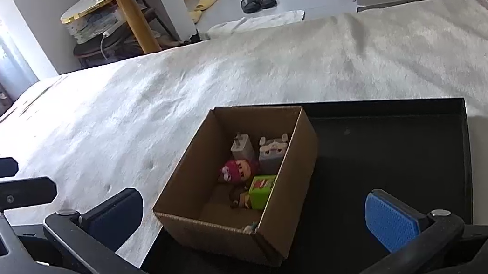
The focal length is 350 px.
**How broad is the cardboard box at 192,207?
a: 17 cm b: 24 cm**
a

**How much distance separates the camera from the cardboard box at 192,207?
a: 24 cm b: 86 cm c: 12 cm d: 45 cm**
d

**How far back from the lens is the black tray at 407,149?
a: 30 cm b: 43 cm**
b

